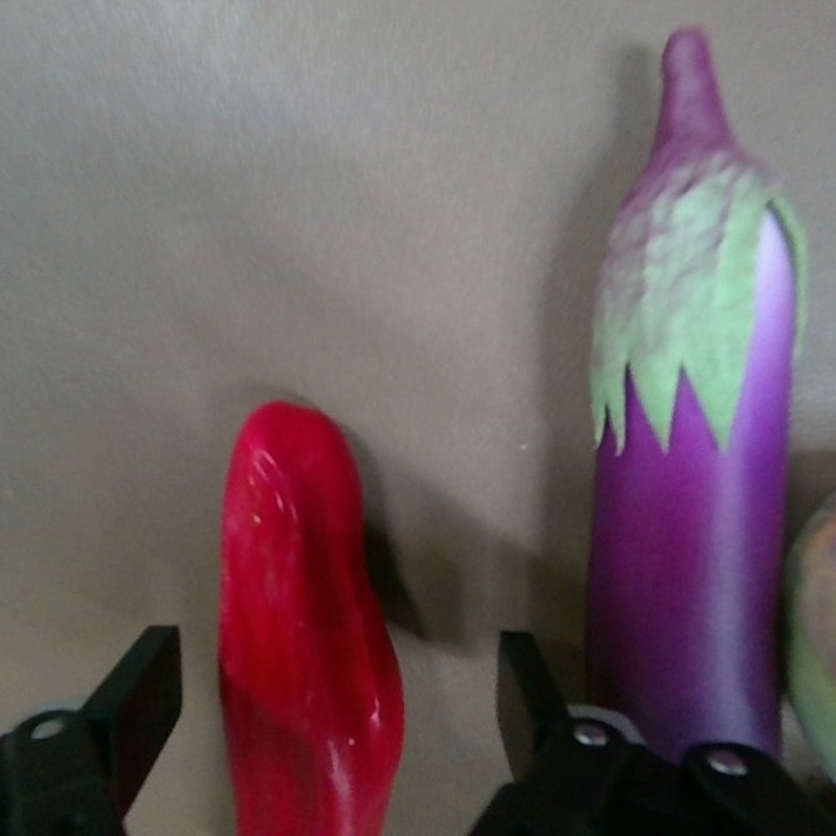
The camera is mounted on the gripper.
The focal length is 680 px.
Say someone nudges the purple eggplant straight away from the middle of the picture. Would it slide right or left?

right

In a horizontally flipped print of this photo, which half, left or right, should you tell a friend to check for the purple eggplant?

left

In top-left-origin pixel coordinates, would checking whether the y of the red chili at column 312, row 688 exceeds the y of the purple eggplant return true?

yes

